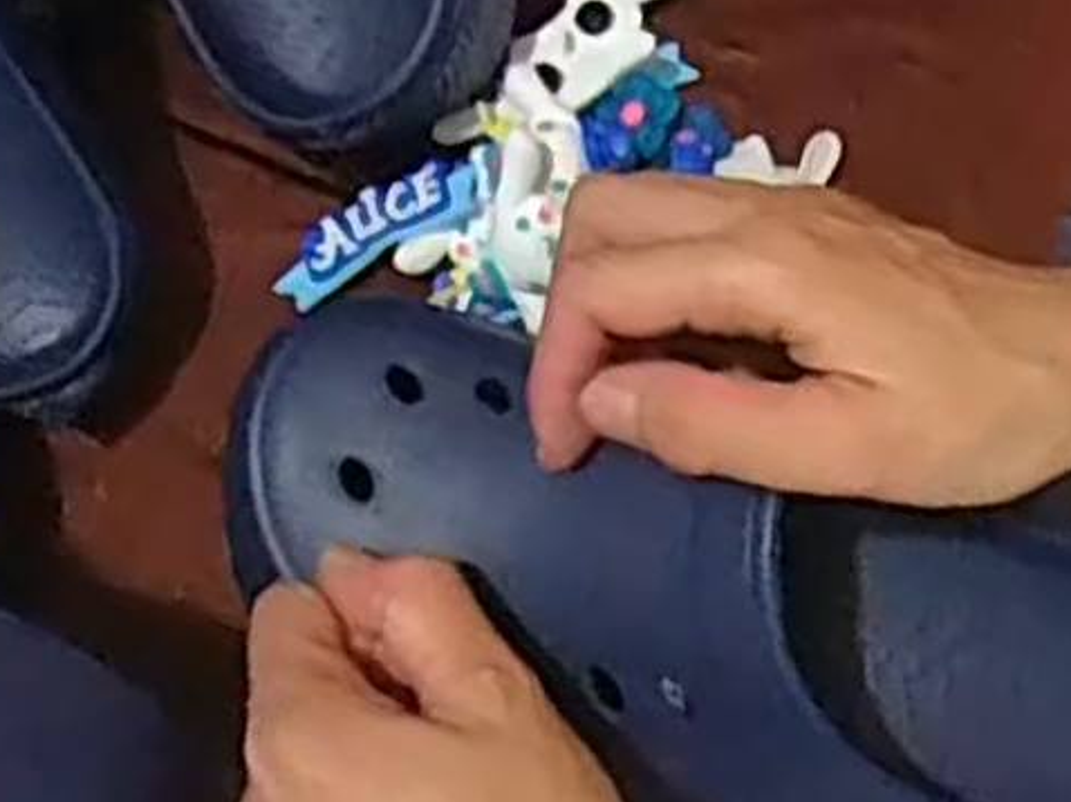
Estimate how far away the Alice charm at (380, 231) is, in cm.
46.2
